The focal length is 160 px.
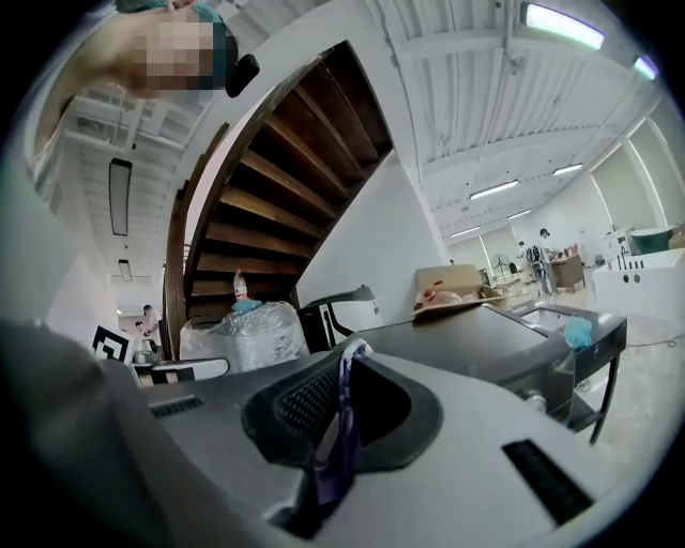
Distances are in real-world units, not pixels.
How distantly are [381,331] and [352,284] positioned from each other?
109.8 cm

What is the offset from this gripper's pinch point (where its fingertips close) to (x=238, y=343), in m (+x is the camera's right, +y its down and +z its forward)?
(-0.412, 0.220, 0.422)

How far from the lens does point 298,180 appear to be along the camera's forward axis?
4.078ft

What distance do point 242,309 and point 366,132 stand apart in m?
1.830

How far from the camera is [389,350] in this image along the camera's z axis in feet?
1.336

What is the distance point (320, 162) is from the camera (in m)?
1.218

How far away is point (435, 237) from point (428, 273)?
390 millimetres

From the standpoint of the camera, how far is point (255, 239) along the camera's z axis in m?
1.248

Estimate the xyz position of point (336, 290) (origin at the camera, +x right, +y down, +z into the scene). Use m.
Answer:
(-0.113, 0.207, 1.827)

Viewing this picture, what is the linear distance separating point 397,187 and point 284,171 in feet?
3.794

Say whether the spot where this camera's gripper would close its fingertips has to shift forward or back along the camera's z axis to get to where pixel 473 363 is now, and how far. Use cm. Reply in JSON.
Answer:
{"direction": "forward", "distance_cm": 10.0}

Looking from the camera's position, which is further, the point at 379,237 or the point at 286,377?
the point at 379,237

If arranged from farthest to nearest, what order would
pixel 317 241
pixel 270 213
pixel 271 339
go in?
pixel 317 241
pixel 270 213
pixel 271 339

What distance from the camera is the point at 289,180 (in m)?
1.129

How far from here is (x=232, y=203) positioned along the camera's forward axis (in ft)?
2.900

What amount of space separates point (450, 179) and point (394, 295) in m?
2.384

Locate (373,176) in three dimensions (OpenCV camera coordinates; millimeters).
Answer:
(301, -1096, 1667)

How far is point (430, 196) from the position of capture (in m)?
2.768

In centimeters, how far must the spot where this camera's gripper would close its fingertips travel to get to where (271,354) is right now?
65.7

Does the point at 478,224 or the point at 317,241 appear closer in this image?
the point at 317,241

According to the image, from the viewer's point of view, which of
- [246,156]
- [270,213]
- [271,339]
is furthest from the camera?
[270,213]

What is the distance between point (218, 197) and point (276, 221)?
496 millimetres

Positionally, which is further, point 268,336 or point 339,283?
point 339,283

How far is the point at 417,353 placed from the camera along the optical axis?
1.084 feet

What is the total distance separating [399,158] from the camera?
61.06 inches

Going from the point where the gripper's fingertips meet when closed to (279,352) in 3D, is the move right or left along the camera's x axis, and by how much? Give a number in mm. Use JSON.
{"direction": "left", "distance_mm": 289}

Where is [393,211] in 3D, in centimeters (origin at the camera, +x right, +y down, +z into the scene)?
(49.1, -64.2, 160.3)
